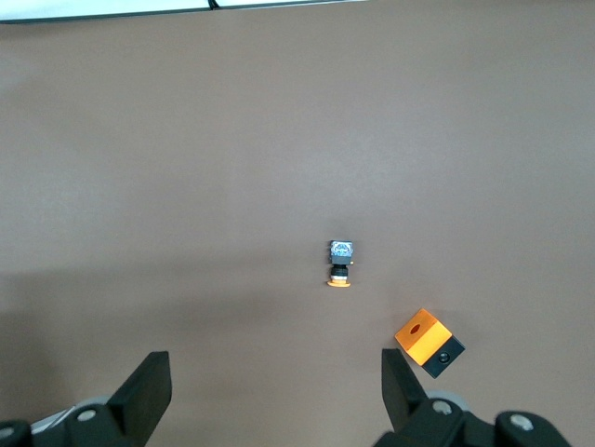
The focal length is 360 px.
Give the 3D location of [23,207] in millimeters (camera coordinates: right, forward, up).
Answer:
(-484, 624, 31)

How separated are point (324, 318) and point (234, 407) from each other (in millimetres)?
230

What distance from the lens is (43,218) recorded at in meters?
0.626

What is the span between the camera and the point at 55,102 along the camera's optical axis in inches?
24.26

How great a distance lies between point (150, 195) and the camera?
0.625 meters

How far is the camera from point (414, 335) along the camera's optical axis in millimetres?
589

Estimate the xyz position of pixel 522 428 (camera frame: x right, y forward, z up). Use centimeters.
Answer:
(5.8, 9.2, -5.3)

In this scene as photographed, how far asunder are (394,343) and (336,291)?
0.140 meters

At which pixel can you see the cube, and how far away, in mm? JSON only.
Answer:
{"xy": [428, 340], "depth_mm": 565}

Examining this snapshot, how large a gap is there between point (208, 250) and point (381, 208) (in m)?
0.311

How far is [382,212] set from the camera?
2.057 feet

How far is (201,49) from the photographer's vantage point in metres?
0.611

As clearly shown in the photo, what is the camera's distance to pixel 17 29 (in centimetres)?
61.0

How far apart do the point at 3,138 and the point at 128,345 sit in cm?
42.0

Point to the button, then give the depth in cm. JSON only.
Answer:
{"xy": [341, 264], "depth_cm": 60.7}

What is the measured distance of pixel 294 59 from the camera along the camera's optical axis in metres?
0.612
